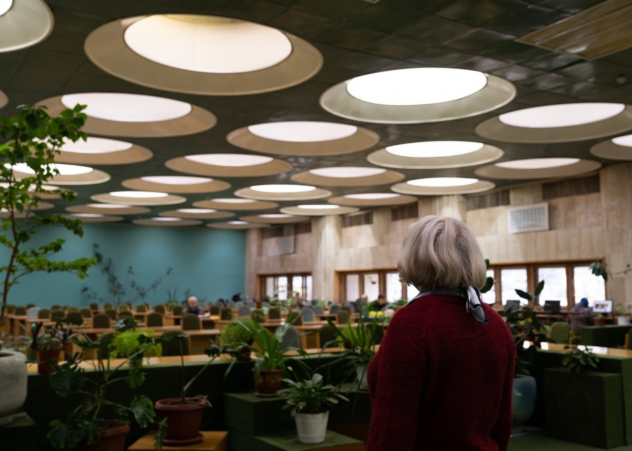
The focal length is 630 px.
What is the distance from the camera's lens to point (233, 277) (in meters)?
25.2

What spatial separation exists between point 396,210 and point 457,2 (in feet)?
45.1

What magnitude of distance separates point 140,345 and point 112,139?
6217 millimetres

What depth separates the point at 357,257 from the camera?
1956 cm

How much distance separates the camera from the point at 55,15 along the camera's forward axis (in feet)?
17.3

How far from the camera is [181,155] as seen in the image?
11156mm

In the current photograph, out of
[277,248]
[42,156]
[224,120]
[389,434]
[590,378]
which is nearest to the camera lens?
[389,434]

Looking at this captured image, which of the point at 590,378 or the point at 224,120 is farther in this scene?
the point at 224,120

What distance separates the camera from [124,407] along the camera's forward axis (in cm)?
352

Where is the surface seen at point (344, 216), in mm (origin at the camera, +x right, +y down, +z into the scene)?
(944, -312, 20609)

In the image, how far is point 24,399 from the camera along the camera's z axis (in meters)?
3.13

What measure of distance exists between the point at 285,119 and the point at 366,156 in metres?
2.83

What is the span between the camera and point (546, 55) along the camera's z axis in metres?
6.34

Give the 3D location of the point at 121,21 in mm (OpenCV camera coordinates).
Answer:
(-1784, -1873, 5746)

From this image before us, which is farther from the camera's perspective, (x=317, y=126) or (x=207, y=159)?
(x=207, y=159)

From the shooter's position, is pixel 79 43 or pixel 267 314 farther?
pixel 267 314

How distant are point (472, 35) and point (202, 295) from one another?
20.0 meters

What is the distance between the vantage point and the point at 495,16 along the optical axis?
208 inches

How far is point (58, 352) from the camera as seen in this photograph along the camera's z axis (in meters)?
3.84

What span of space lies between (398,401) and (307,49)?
5502 millimetres

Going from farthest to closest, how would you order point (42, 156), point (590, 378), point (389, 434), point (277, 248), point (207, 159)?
1. point (277, 248)
2. point (207, 159)
3. point (590, 378)
4. point (42, 156)
5. point (389, 434)

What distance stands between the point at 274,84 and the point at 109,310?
7.57 m

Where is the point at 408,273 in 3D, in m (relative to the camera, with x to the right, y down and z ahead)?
(0.23, 0.12, 1.53)
